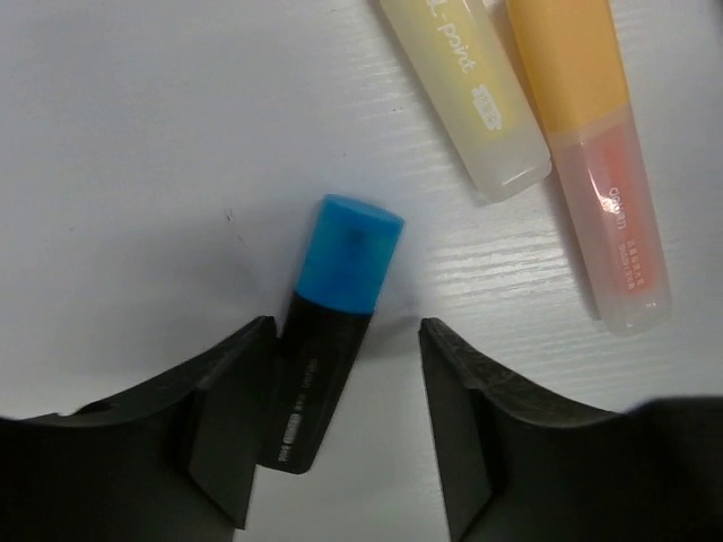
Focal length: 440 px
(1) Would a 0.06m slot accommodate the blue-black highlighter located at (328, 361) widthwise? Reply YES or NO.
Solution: YES
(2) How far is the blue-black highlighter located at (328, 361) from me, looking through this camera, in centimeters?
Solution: Approximately 15cm.
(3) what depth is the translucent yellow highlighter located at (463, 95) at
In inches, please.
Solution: It's 5in away.
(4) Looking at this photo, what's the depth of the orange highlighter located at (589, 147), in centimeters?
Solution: Depth: 12cm.
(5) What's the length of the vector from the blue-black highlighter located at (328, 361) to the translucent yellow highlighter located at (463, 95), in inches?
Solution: It's about 4in.
